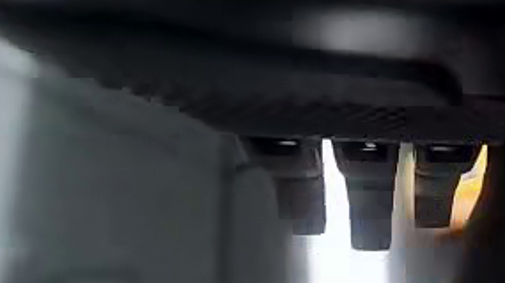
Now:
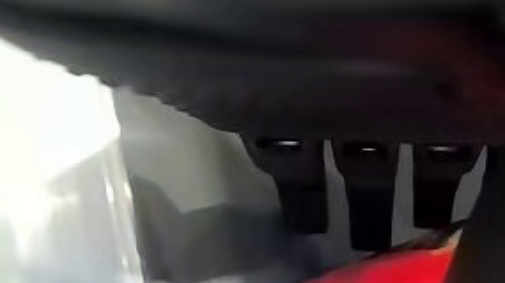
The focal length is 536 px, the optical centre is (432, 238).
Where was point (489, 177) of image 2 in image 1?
on the gripper
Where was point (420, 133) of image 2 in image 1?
on the gripper
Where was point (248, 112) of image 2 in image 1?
on the gripper
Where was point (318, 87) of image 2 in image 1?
on the gripper
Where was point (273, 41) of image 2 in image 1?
on the gripper
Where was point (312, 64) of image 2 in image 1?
on the gripper
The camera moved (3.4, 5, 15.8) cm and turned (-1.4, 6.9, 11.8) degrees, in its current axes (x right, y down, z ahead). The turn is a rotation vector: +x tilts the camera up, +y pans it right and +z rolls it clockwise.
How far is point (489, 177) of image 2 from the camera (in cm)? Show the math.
Match in image 1: it moves with the camera, so can't triangulate
Depth ≈ 8.3 cm
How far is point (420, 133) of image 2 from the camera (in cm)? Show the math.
Match in image 1: it moves with the camera, so can't triangulate
Depth ≈ 8.9 cm
